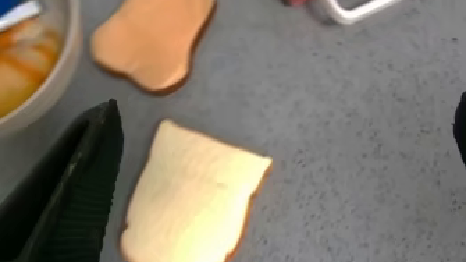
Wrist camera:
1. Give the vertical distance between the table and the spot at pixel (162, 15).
2.6 centimeters
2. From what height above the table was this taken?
41.9 centimeters
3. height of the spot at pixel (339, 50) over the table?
0.0 centimeters
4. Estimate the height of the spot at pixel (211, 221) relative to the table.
2.0 centimeters
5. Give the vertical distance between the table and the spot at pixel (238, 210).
1.9 centimeters
